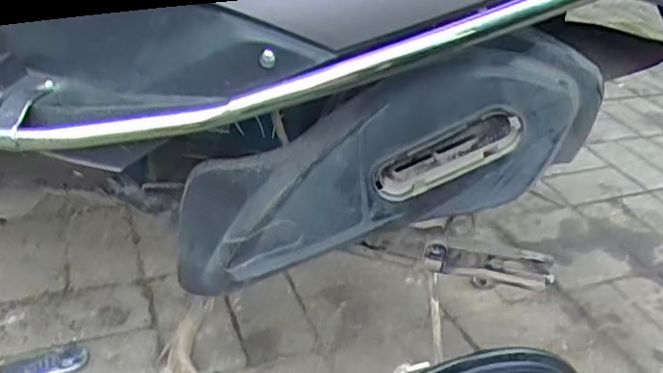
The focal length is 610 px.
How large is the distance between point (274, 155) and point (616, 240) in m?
0.88

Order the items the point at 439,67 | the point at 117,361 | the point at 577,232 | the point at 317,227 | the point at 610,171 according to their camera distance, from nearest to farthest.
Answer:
the point at 439,67
the point at 317,227
the point at 117,361
the point at 577,232
the point at 610,171

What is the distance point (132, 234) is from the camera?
38.46 inches

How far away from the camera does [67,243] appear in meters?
0.94

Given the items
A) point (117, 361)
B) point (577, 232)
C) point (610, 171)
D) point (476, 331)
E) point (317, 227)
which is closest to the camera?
point (317, 227)

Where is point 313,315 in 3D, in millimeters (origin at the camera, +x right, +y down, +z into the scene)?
(-26, 186, 876)

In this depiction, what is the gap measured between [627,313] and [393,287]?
1.251 feet

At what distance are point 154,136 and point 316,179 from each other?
0.462 feet

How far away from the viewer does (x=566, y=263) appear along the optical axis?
1.05 meters

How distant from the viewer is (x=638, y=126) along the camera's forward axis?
173.6 centimetres

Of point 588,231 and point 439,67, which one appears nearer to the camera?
point 439,67

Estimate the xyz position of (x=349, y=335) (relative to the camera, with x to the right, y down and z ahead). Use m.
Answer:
(0.025, 0.206, 0.840)

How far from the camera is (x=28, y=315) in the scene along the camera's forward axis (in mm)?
817

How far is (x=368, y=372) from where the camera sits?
2.602 ft

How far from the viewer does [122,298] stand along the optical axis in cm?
85.4

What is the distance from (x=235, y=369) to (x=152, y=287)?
199 mm

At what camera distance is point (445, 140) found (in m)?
0.50

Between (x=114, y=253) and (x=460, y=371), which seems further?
(x=114, y=253)

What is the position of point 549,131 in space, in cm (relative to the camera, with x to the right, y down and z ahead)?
(17.3, -4.4, 48.4)

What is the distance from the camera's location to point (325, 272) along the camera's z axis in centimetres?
92.9

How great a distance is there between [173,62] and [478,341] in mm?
615

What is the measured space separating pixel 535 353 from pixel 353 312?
0.40m

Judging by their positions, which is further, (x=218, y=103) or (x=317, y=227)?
(x=317, y=227)
